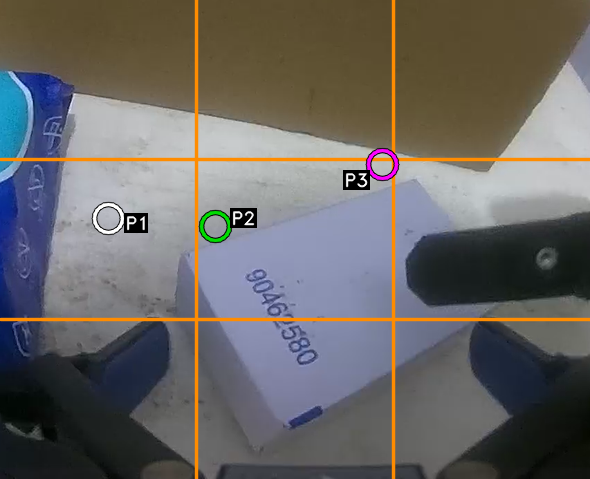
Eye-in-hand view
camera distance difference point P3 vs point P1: 55 mm
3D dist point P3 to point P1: 124 mm
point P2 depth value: 190 mm
